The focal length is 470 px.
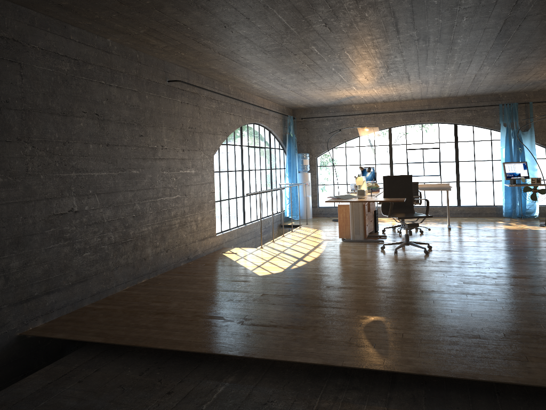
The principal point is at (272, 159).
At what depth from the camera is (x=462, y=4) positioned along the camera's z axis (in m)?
4.02

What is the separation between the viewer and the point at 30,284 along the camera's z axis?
3662mm

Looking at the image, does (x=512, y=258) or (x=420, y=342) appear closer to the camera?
(x=420, y=342)

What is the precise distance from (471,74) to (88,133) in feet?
18.8

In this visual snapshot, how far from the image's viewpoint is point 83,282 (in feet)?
13.9

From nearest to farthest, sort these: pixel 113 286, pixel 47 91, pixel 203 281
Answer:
pixel 47 91 < pixel 113 286 < pixel 203 281

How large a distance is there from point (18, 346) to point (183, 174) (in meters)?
2.85

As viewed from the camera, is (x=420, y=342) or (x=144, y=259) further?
(x=144, y=259)

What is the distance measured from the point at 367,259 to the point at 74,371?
12.3 ft

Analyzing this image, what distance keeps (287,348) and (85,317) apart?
1.85 meters

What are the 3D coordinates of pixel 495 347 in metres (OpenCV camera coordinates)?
(1.41, 1.19, 2.98)

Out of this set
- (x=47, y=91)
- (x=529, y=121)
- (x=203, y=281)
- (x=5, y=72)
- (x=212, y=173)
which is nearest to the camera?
(x=5, y=72)

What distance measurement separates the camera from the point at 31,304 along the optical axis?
3.66 m

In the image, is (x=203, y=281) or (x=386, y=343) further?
(x=203, y=281)

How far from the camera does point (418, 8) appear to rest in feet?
13.4

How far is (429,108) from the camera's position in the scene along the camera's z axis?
10075 mm

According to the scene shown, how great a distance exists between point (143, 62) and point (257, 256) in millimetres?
2882

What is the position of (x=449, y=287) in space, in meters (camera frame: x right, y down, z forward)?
(1.66, 1.20, 4.42)

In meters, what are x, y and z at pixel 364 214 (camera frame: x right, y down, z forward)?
(1.39, 0.84, 7.17)

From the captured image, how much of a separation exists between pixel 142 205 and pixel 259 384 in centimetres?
285

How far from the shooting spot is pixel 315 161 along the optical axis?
10.8 meters

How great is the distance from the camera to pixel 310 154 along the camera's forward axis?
10.9 m

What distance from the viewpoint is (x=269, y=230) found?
9100mm
